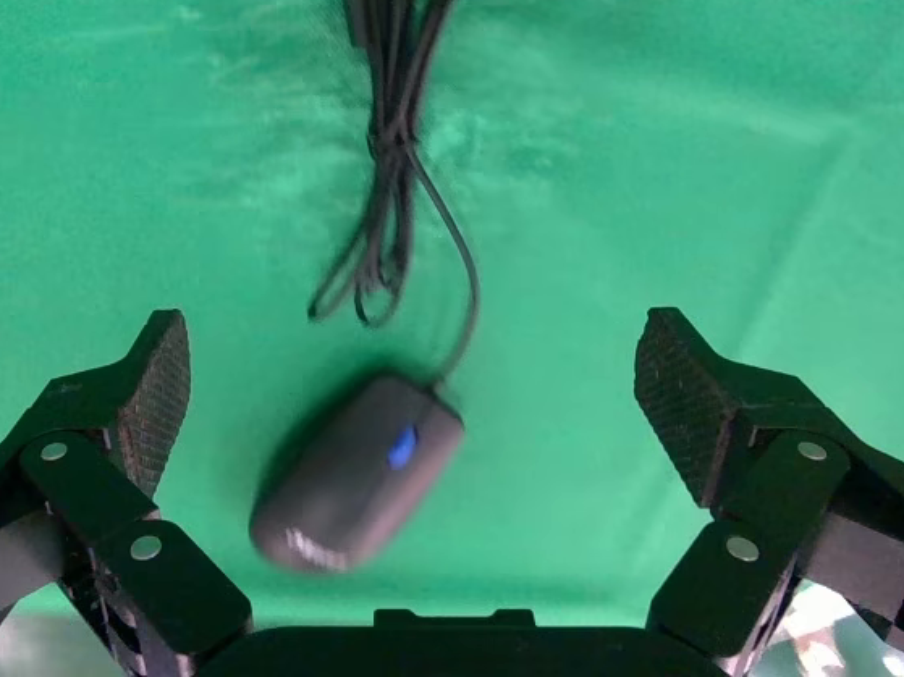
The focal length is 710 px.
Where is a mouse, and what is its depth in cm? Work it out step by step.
Location: (340, 498)
Opposite edges: (281, 566), (426, 390)
Apparent span = √((426 - 281)² + (566 - 390)²) = 228 px
Actual span ≈ 9.3 cm
Depth = focal length × actual span / apparent span = 710 × 9.3 / 228 = 29.0 cm
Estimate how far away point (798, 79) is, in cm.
25.1
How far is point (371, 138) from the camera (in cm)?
23.0
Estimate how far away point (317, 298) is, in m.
0.254
